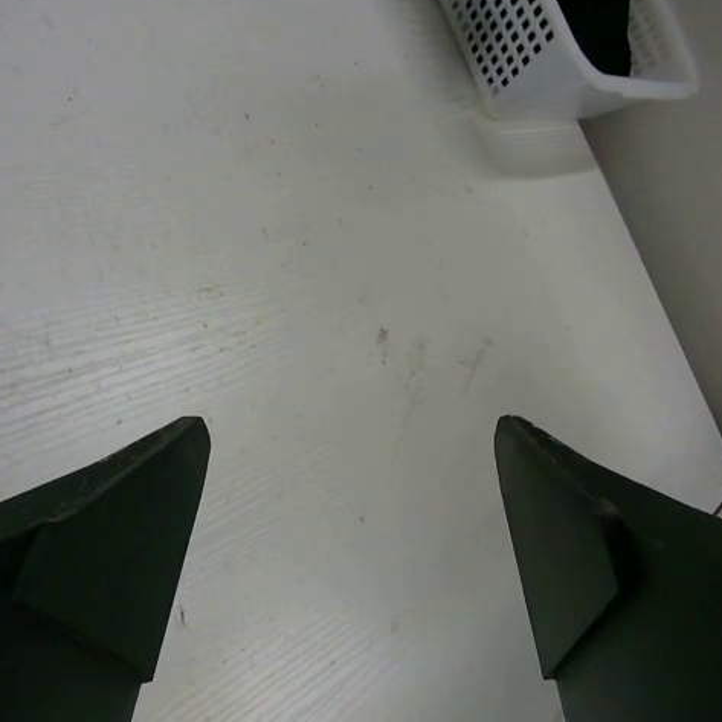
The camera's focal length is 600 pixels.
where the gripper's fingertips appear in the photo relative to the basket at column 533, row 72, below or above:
Below.
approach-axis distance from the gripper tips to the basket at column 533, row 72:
39 centimeters.
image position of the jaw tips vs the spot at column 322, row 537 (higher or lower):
Higher.
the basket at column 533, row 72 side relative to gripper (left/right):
Right.
